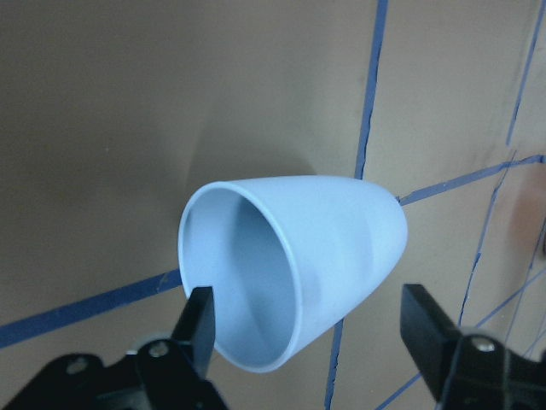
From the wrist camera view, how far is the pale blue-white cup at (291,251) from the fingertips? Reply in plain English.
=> Distance from the claw tips to the pale blue-white cup at (291,251) is estimated at 3.3 cm.
